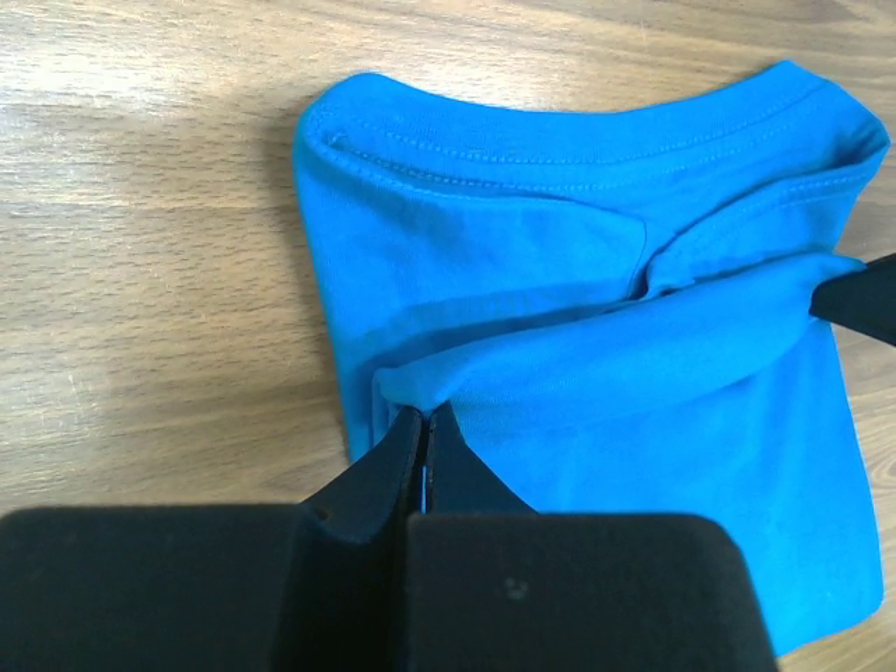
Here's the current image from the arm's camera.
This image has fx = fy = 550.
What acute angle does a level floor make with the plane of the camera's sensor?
Roughly 28°.
